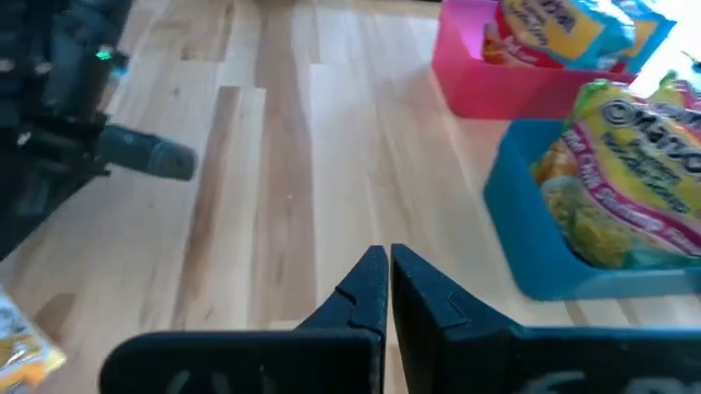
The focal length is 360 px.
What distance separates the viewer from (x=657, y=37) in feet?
1.020

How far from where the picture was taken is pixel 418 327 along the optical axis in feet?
0.234

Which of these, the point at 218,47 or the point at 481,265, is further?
the point at 218,47

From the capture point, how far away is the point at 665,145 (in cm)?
21.7

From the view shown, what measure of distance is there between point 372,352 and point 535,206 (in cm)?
22.4

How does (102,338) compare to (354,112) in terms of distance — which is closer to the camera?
(102,338)

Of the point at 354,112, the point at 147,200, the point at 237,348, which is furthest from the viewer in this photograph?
the point at 354,112

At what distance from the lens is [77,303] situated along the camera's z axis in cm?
21.0

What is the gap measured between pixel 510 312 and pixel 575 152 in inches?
4.96

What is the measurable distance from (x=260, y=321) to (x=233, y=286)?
3.0cm

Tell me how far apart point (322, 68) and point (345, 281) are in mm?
348

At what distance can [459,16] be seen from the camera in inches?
16.11

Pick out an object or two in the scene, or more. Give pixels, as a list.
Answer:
- blue bin (570, 245)

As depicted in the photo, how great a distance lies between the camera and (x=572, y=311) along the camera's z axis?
0.829 feet

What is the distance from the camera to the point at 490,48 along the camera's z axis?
395 mm

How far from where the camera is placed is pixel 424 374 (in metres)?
0.068

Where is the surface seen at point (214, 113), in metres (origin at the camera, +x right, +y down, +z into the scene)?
(-0.130, -0.076, 0.320)

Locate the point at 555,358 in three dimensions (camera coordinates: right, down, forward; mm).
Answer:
(20, 16, 35)
